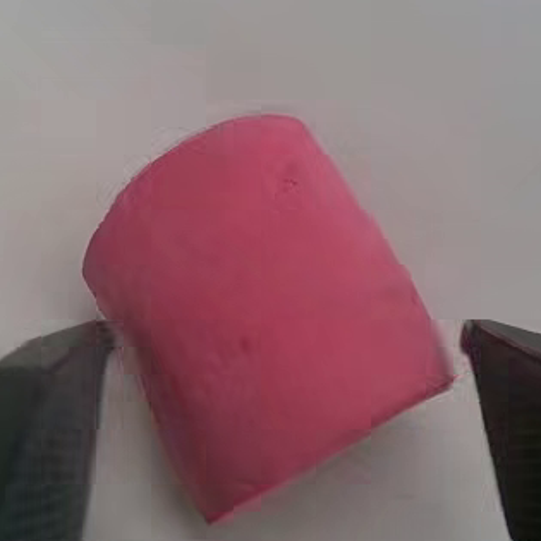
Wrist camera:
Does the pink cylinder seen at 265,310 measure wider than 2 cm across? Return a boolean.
true

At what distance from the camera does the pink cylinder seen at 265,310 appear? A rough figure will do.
9 cm

